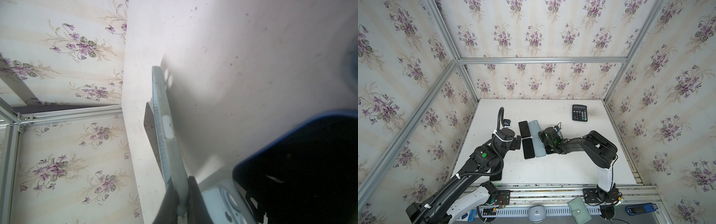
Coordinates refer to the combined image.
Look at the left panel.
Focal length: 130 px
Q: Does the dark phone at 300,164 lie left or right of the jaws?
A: right
